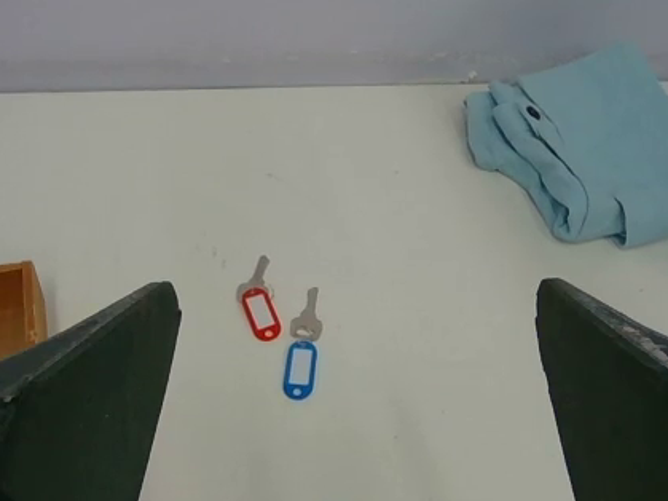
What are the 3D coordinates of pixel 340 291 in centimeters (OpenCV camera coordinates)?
(0.6, 3.4, 52.9)

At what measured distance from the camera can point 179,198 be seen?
574 mm

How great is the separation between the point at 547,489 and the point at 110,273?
14.49 inches

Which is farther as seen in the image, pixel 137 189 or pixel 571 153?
pixel 571 153

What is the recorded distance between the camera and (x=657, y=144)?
0.647 meters

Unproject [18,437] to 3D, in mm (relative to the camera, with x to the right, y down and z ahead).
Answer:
(-41, 24, 84)

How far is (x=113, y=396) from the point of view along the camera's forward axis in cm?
11.4

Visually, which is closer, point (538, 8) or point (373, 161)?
point (373, 161)

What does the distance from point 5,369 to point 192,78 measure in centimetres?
64.9

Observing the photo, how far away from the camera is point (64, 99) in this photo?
0.644m

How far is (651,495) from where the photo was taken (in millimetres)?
91

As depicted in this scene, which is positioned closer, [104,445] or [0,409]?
[0,409]

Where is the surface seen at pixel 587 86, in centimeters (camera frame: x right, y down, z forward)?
(29.0, -18.7, 68.8)

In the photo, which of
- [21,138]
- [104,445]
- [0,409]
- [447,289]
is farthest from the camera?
[21,138]

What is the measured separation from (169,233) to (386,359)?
0.215 m

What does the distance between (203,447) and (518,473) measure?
8.66 inches

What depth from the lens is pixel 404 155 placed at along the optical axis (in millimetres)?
658

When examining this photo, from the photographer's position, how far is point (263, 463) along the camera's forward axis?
1.396 feet

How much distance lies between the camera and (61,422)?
9.5cm

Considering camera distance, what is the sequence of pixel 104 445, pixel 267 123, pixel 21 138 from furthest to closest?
pixel 267 123 → pixel 21 138 → pixel 104 445

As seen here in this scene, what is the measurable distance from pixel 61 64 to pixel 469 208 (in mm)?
449

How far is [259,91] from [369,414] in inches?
15.64

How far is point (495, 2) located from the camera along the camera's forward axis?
71.4 cm
